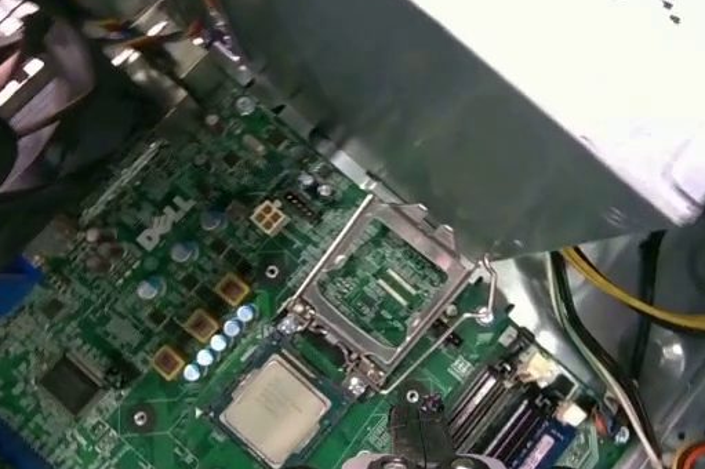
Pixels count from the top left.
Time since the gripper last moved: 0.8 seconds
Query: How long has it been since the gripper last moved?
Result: It has been 0.8 seconds since the gripper last moved.
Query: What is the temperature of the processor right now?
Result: I can't tell the processor's temperature from a photo.
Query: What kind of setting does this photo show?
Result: It shows the inside of an opened desktop computer.
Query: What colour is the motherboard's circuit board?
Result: The circuit board is green.
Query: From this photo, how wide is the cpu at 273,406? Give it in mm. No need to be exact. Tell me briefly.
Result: Approximately 34 millimetres.
